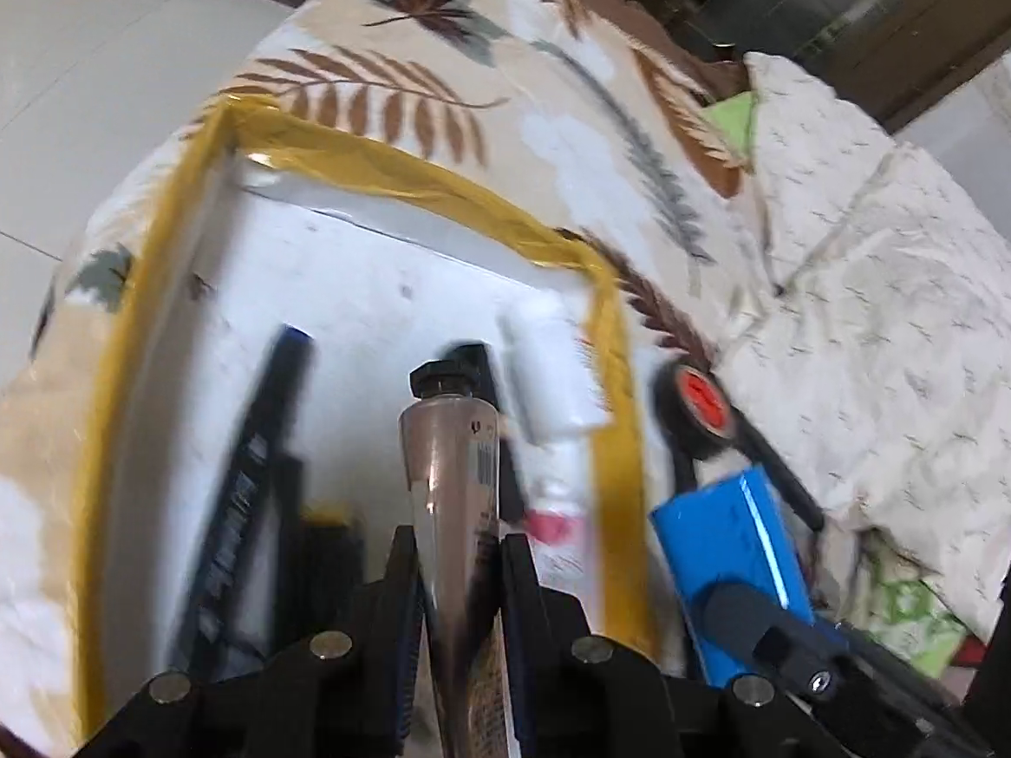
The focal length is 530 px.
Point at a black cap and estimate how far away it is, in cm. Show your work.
Position in the image: (445, 375)
Edges: (409, 379), (477, 376)
Size in pixels = sqrt((477 - 409)^2 + (379 - 376)^2) = 68 px
Real size ≈ 1.6 cm
Depth = focal length * real size / size in pixels = 530 * 1.6 / 68 = 12.5 cm
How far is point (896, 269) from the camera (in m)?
0.356
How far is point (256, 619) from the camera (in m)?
0.147
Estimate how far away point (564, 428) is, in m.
0.205
